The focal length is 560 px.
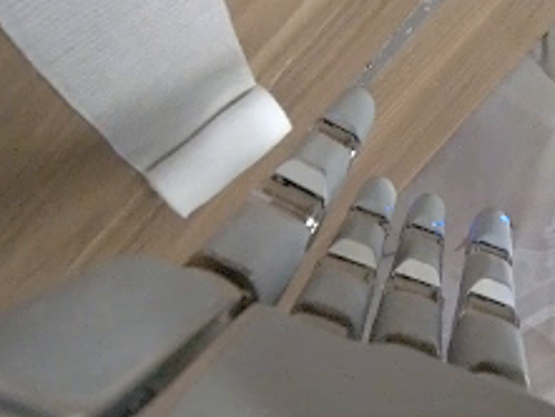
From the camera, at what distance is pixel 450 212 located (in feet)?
1.701

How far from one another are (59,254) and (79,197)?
0.096 feet

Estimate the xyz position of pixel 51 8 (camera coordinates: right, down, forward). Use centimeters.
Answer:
(-5.1, -4.4, 15.7)

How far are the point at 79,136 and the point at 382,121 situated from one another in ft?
0.689

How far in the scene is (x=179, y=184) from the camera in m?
0.231

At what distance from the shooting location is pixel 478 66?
425 mm

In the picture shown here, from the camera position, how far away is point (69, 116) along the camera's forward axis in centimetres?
18.8

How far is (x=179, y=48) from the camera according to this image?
19.5 cm

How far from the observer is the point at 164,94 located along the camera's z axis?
20.7 centimetres

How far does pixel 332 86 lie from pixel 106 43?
13.0 cm

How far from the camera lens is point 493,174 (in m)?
0.504

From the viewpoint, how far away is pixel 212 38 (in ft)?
0.659

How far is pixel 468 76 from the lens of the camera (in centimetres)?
42.3

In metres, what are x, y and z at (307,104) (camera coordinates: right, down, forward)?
(0.017, -0.047, 0.282)

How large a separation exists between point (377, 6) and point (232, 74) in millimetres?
79

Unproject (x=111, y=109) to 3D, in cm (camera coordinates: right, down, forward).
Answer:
(-4.8, -2.8, 19.7)

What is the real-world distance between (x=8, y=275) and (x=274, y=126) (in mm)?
102
